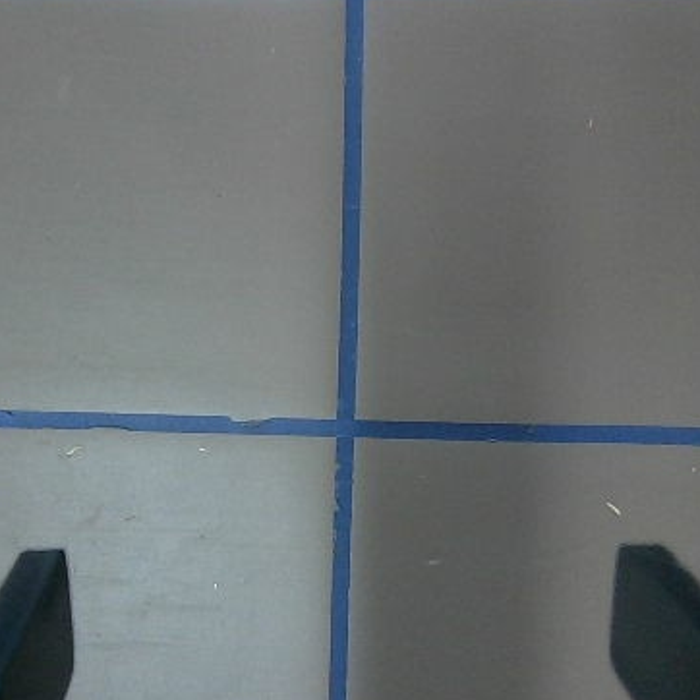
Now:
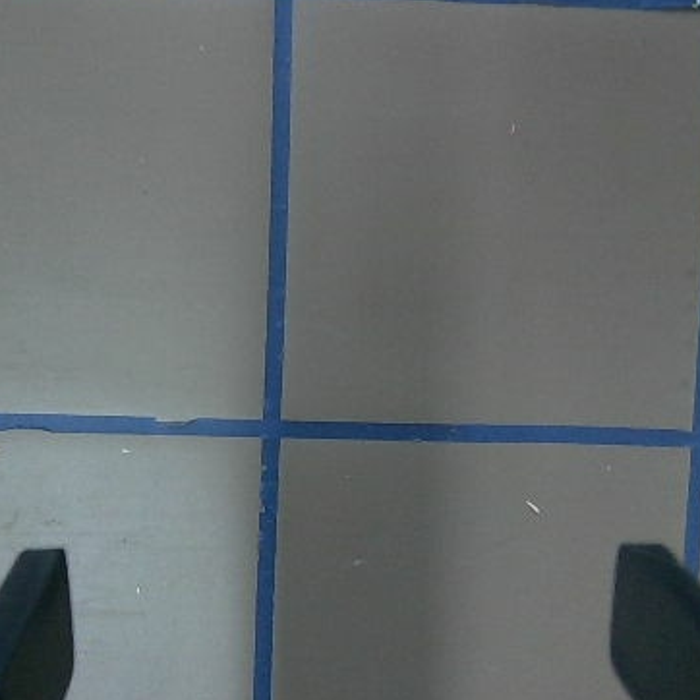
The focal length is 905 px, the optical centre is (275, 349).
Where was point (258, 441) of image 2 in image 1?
[332, 441]
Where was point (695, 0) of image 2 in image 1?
out of view
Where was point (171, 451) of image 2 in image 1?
[246, 450]
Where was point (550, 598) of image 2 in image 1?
hidden
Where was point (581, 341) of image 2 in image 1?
[664, 339]
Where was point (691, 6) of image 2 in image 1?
out of view
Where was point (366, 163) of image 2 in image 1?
[440, 161]
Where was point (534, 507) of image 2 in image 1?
[615, 509]
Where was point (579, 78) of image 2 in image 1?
[660, 69]
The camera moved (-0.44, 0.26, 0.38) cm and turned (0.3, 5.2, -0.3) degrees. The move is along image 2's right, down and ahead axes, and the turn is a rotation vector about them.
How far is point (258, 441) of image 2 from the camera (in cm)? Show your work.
Same point in image 1: (332, 441)
Lens distortion: small
With the camera's turn undone = (332, 441) rotated by (-0.3, -5.2, 0.3) degrees = (249, 446)
Shift in x = 249 - 258 = -9 px, too small to triangulate
Estimated depth ≈ 49.6 cm
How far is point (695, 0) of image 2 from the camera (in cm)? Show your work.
Same point in image 1: out of view, so can't triangulate
Estimated depth ≈ 49.0 cm
